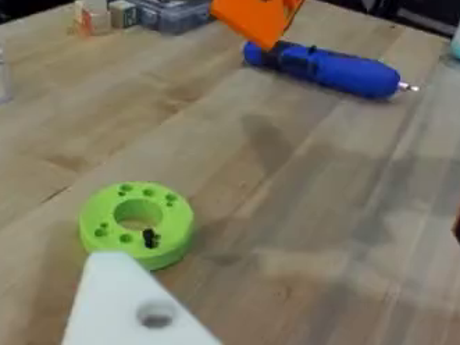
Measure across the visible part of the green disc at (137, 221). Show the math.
True span ≈ 8.6 cm
Edge pixels: (84, 205), (189, 238)
Span in the image = √((189 − 84)² + (238 − 205)²) = 110 px
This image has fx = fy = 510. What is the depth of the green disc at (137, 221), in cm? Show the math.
Depth = focal length × true span ÷ span in the image = 510 × 8.6 ÷ 110 = 39.9 cm
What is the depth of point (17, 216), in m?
0.401
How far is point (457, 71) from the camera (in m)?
0.771
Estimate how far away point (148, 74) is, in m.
0.626
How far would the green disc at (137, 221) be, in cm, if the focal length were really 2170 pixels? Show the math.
Depth = focal length × true span ÷ span in the image = 2170 × 8.6 ÷ 110 = 169.7 cm
